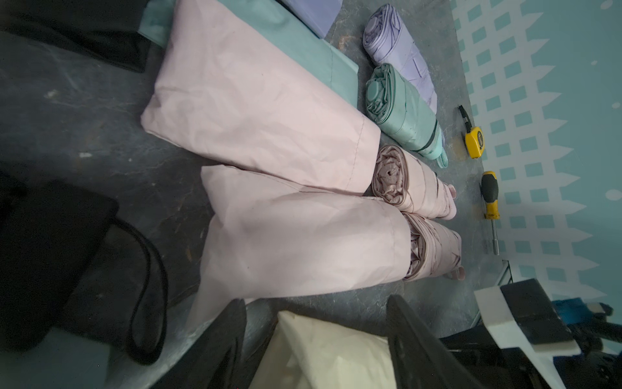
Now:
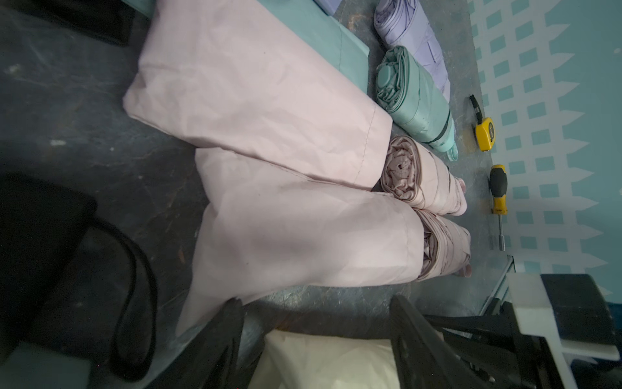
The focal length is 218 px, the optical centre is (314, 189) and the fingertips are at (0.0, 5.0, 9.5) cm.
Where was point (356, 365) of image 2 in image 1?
[356, 347]
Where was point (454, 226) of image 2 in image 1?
[443, 228]
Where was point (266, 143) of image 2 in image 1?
[264, 153]
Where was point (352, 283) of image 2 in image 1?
[344, 284]
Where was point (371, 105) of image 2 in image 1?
[360, 117]
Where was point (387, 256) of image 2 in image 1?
[375, 257]
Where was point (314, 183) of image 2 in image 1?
[306, 193]
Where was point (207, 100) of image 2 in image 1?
[212, 116]
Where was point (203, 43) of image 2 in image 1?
[209, 68]
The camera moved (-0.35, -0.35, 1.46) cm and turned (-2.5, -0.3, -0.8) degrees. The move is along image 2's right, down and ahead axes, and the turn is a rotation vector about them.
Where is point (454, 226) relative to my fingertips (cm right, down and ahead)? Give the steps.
Match in image 1: (443, 228)
Lens distortion: small
With the camera's turn undone = (443, 228) rotated by (2.5, 0.3, 0.8) degrees = (443, 220)
Parallax in x = 443 − 454 = -11 px
Pixels from centre = 443 − 314 = 129 px
Depth = (focal length × move right − pixels from centre × move ahead) ÷ parallax = (218 × (-0.35) − 129 × 1.46) ÷ (-11) = (-76.3 − 188.34) ÷ (-11) = -264.64 ÷ (-11) = 24.1 cm
Right of the camera ≈ 15.6 cm
Down from the camera ≈ 3.8 cm
Offset = (right, down, depth) − fingertips = (15.6, 3.8, 24.1) − (0.0, 5.0, 9.5) = (15.6, -1.2, 14.6) cm
Between the fingers? no
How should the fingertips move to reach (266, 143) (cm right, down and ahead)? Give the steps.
Match in image 1: (264, 153)
Lens distortion: small
With the camera's turn undone = (264, 153) rotated by (2.5, 0.3, 0.8) degrees = (265, 143)
Parallax in x = 265 − 266 = -1 px, too small to triangulate
Estimated depth ≈ 13.2 cm
Right of the camera ≈ -2.9 cm
Down from the camera ≈ -2.6 cm
Offset = (right, down, depth) − fingertips = (-2.9, -2.6, 13.2) − (0.0, 5.0, 9.5) = (-2.9, -7.6, 3.7) cm
Between the fingers? no
